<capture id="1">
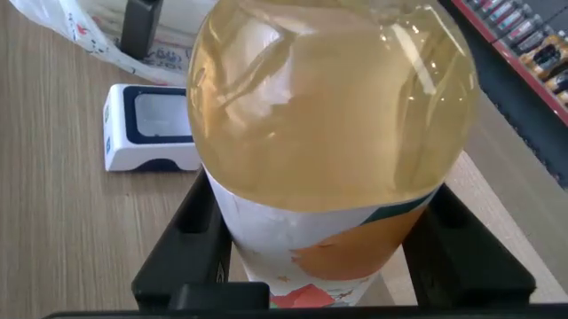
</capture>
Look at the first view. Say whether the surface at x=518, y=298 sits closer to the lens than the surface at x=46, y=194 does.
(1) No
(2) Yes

(2) Yes

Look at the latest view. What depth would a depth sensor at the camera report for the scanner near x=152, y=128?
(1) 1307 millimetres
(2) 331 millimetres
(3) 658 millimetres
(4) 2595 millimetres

(2) 331 millimetres

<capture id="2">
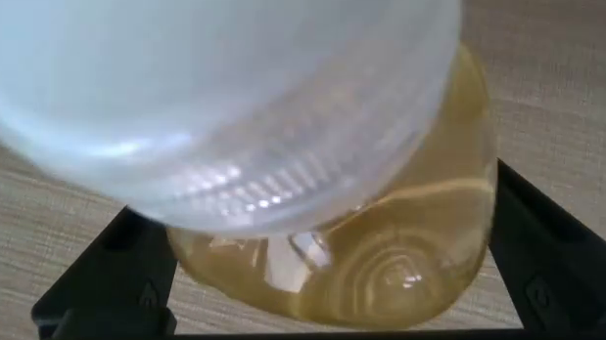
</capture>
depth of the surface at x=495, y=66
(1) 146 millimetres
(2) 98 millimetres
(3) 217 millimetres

(3) 217 millimetres

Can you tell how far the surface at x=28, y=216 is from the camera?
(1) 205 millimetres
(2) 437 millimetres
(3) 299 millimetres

(1) 205 millimetres

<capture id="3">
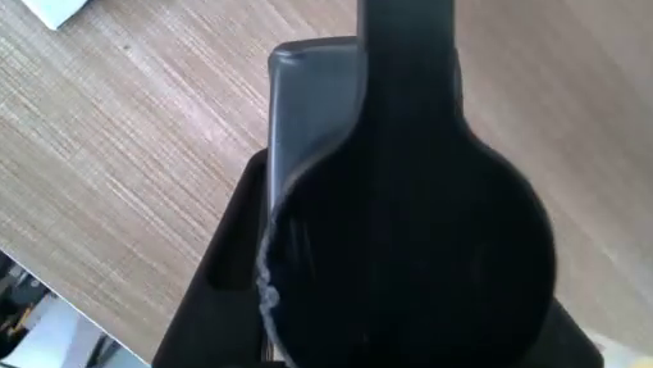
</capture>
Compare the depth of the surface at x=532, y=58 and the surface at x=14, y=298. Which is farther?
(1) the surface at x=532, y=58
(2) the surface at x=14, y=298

(2) the surface at x=14, y=298

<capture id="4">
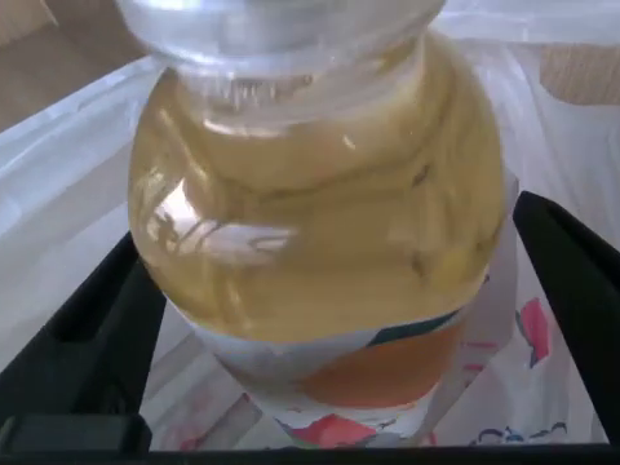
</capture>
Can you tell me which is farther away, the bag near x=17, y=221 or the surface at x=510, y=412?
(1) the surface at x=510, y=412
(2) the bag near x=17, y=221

(2) the bag near x=17, y=221

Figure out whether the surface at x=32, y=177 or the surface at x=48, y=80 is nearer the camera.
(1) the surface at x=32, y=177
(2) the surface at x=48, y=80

(1) the surface at x=32, y=177

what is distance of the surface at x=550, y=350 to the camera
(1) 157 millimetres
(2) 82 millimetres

(1) 157 millimetres

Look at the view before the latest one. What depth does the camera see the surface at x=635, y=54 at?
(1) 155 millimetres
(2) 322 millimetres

(2) 322 millimetres

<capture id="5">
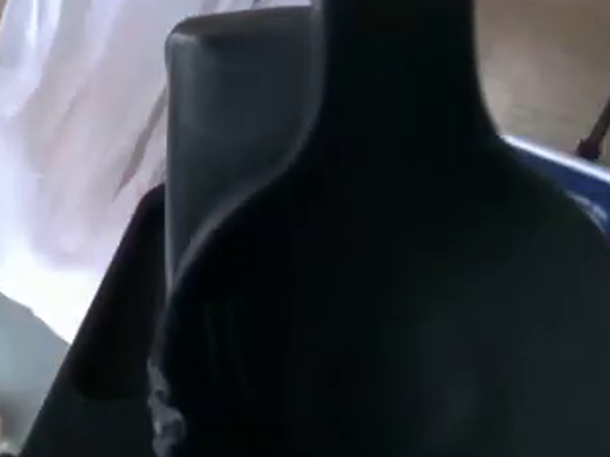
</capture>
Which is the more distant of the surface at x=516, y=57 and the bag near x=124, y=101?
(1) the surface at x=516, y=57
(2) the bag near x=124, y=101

(2) the bag near x=124, y=101

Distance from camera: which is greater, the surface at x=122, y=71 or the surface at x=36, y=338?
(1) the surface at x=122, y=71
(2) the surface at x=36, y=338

(2) the surface at x=36, y=338

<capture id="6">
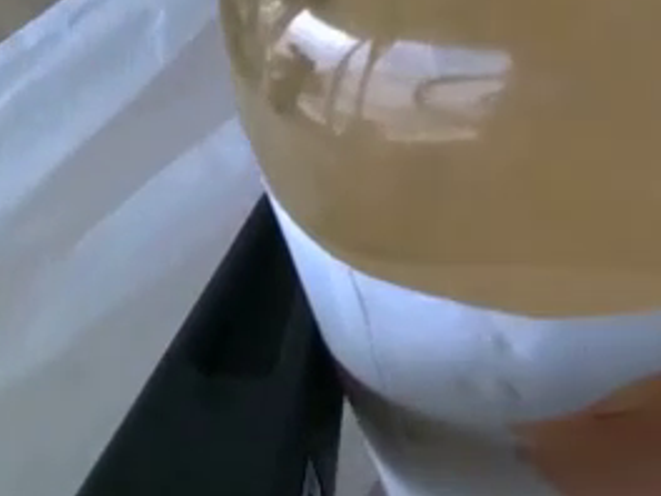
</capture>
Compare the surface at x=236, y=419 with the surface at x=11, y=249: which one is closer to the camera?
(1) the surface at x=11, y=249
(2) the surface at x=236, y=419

(2) the surface at x=236, y=419

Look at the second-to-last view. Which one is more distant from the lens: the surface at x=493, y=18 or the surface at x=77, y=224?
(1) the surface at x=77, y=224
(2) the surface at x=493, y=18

(1) the surface at x=77, y=224

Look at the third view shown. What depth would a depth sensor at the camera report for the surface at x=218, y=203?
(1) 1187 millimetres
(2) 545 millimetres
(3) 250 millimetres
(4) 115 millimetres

(3) 250 millimetres

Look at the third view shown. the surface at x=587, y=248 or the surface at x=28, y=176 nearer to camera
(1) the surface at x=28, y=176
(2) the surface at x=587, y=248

(1) the surface at x=28, y=176

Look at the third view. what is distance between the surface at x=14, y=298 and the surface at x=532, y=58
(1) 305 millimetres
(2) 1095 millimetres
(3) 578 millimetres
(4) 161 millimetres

(2) 1095 millimetres

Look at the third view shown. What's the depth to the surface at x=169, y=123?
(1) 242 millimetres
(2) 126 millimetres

(1) 242 millimetres

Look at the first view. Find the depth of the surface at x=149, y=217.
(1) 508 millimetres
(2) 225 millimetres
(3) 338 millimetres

(3) 338 millimetres

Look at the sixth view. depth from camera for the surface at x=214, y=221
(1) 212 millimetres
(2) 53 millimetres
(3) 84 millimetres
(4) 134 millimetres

(1) 212 millimetres

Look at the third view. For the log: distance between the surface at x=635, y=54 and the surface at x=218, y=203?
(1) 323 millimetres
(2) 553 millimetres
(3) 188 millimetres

(1) 323 millimetres

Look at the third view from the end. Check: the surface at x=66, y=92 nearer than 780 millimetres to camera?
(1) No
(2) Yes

(2) Yes

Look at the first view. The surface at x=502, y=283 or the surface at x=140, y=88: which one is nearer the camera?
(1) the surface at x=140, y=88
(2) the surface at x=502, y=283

(2) the surface at x=502, y=283

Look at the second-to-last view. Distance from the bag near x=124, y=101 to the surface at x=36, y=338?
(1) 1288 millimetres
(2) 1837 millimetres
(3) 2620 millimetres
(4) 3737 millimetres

(1) 1288 millimetres

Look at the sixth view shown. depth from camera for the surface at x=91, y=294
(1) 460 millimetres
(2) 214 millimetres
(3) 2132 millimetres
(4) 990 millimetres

(2) 214 millimetres

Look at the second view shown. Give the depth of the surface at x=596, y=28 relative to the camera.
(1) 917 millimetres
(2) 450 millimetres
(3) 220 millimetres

(3) 220 millimetres

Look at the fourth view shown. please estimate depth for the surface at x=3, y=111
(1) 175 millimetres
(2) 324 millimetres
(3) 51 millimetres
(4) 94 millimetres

(2) 324 millimetres

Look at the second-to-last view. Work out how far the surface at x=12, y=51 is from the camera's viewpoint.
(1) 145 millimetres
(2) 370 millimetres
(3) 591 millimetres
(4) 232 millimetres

(2) 370 millimetres

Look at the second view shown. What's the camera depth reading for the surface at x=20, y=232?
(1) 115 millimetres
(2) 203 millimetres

(2) 203 millimetres

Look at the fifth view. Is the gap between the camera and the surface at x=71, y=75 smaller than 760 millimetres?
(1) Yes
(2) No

(1) Yes

